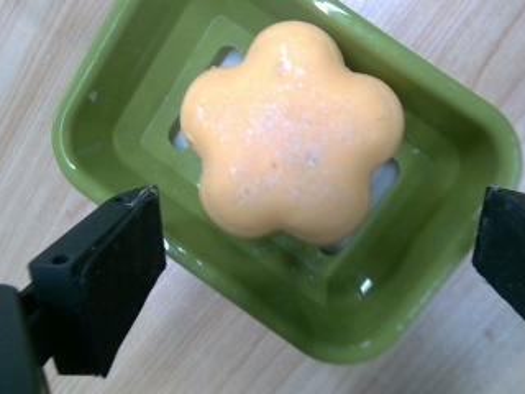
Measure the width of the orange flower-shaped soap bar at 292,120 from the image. ~59 mm.
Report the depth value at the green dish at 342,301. ~127 mm.
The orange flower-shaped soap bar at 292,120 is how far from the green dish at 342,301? ~69 mm.
